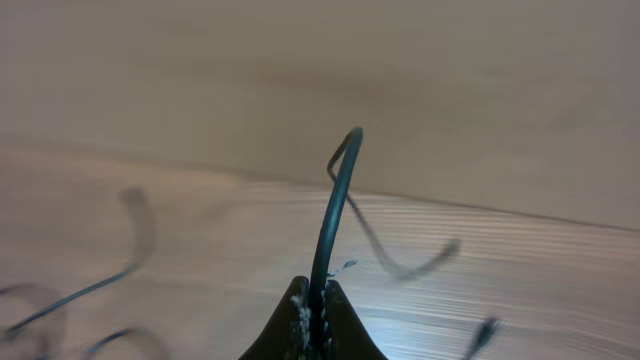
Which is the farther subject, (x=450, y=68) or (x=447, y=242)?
(x=447, y=242)

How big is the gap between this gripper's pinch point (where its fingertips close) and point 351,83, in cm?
26.2

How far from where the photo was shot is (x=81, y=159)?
49.0 cm

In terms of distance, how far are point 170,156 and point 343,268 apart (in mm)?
298

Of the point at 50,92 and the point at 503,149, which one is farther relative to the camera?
the point at 50,92

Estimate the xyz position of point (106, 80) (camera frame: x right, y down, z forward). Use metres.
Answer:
(-0.245, -0.115, 0.367)

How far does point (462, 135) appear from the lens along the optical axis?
357 mm

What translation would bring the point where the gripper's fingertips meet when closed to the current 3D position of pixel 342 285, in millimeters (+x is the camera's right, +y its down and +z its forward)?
(28, 99, 316)

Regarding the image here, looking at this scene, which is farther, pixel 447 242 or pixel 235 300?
pixel 447 242

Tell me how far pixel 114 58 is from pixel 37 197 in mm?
264

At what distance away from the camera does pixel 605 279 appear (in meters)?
0.432

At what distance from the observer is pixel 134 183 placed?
1.550 feet

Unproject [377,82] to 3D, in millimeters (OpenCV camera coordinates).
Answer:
(55, -96, 316)

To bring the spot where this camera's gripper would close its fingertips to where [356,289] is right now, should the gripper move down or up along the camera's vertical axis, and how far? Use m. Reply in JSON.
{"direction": "down", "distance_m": 0.103}

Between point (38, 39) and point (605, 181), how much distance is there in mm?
655

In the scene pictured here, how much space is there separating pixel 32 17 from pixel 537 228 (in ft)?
2.142

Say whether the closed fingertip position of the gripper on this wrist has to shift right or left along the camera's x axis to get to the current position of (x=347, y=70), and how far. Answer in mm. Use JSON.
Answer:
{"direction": "right", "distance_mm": 26}

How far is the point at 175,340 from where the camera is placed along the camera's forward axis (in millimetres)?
370

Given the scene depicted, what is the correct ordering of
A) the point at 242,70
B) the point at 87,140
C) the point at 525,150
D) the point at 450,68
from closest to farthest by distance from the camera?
the point at 450,68, the point at 242,70, the point at 525,150, the point at 87,140

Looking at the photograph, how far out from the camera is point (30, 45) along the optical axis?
34.3 centimetres

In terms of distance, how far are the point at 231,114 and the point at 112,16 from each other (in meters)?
0.143

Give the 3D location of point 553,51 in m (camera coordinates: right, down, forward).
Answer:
(0.192, -0.107, 0.265)

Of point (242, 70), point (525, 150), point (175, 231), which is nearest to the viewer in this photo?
point (242, 70)

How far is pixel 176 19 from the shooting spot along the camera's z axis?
11.42 inches

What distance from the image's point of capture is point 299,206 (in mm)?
466

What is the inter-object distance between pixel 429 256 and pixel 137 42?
422 millimetres

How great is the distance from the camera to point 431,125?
352mm
